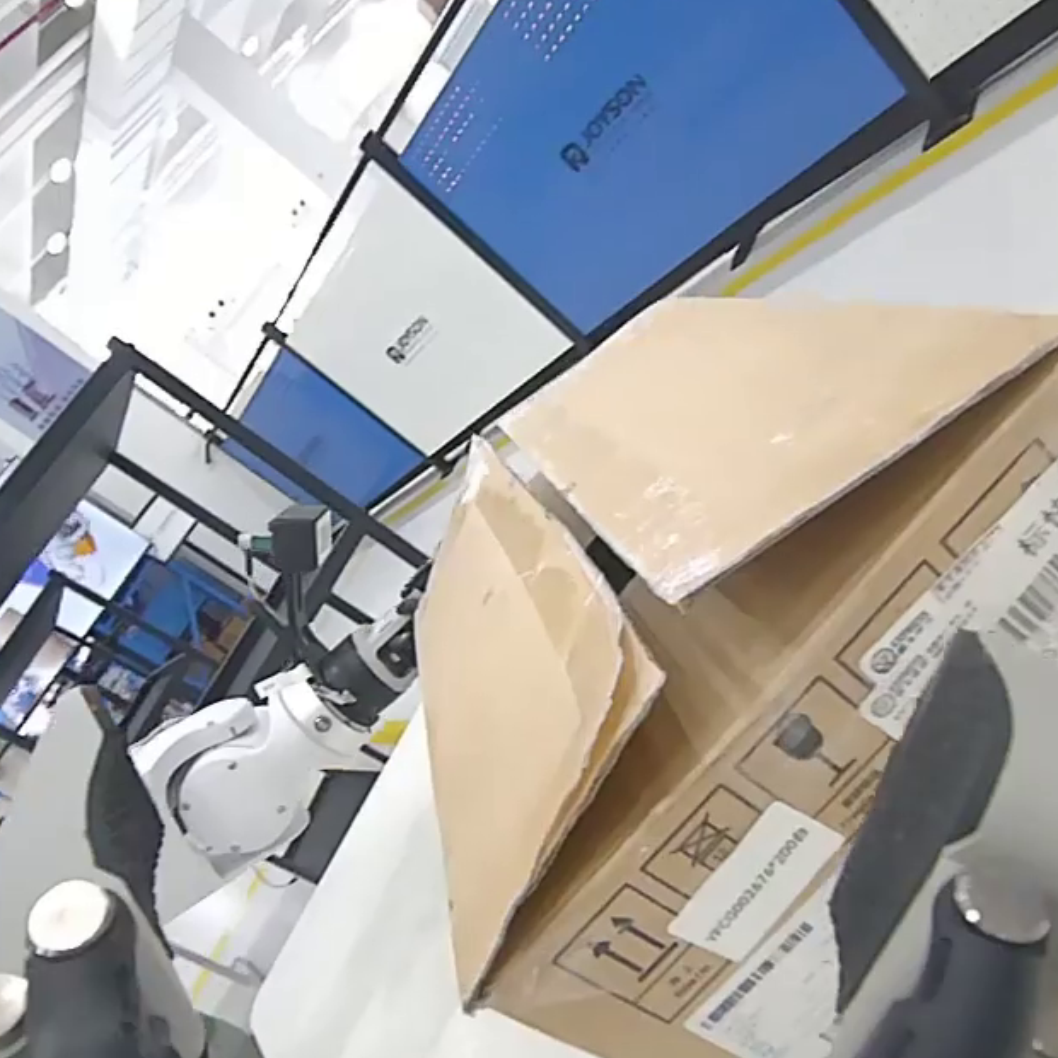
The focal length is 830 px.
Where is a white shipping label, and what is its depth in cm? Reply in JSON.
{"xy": [784, 852], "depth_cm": 23.9}
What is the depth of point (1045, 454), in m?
0.206
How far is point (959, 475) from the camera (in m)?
0.204
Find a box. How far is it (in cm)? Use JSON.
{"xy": [821, 490], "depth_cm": 20.7}
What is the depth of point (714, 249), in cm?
270.7
